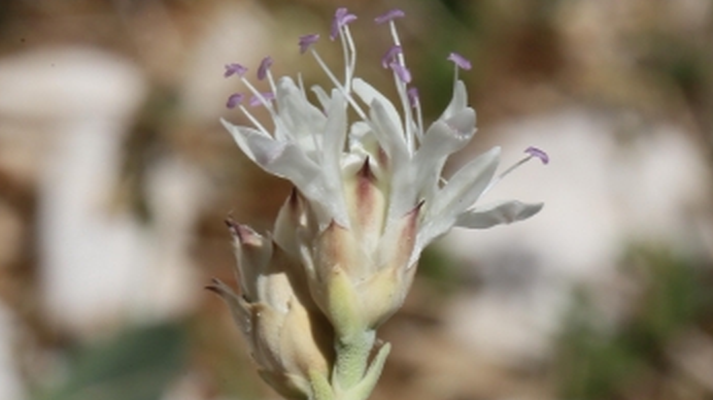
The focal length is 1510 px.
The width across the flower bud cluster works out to 19mm.
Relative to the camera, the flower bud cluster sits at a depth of 92mm.
